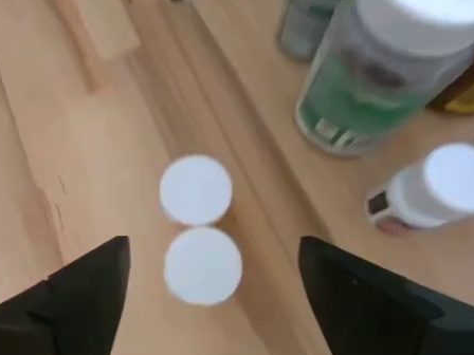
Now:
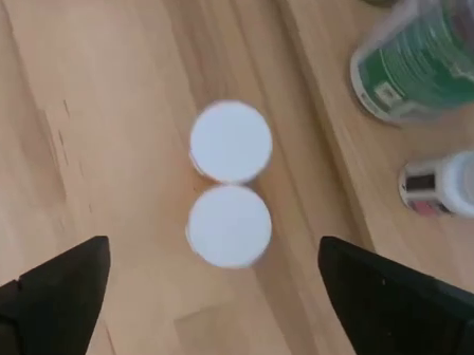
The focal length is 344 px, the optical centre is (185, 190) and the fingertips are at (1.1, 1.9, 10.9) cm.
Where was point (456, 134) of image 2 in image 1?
[405, 154]
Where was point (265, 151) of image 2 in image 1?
[227, 192]
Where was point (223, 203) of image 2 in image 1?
[194, 244]
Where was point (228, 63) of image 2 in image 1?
[197, 129]
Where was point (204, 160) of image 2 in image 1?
[173, 207]
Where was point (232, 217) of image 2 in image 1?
[203, 255]
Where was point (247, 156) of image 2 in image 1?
[210, 199]
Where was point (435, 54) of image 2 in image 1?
[341, 88]
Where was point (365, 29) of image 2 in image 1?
[304, 82]
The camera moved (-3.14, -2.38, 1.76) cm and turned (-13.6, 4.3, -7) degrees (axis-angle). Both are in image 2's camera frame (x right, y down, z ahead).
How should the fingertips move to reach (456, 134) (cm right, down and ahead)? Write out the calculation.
Match in image 1: (405, 154)
Lens distortion: small
With the camera's turn undone = (405, 154) rotated by (13.6, -4.3, 7) degrees = (387, 98)
Shift in x = 387 - 456 = -69 px
Pixels from centre = 387 - 185 = 202 px
Depth = (focal length · move right - pixels from centre · move ahead) / shift = (344 · (-3.14) - 202 · 1.76) / (-69) = (-1080.16 - 355.52) / (-69) = -1435.68 / (-69) = 20.8 cm
Right of the camera ≈ 16.6 cm
Down from the camera ≈ -3.4 cm
Offset = (right, down, depth) - fingertips = (16.6, -3.4, 20.8) - (1.1, 1.9, 10.9) = (15.5, -5.3, 9.9) cm
Between the fingers? no
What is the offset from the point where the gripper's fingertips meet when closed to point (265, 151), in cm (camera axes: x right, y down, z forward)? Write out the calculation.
Match in image 1: (227, 192)
Lens distortion: small
With the camera's turn undone = (227, 192) rotated by (13.6, -4.3, 7) degrees = (206, 113)
Shift in x = 206 - 265 = -59 px
Pixels from centre = 206 - 185 = 21 px
Depth = (focal length · move right - pixels from centre · move ahead) / shift = (344 · (-3.14) - 21 · 1.76) / (-59) = (-1080.16 - 36.96) / (-59) = -1117.12 / (-59) = 18.9 cm
Right of the camera = (x - centre x) · depth / focal length = (265 - 185) · 18.9 / 344 = 4.4 cm
Down from the camera = (y - centre y) · depth / focal length = (151 - 190) · 18.9 / 344 = -2.1 cm
Offset = (right, down, depth) - fingertips = (4.4, -2.1, 18.9) - (1.1, 1.9, 10.9) = (3.3, -4.0, 8.0) cm
Between the fingers? no
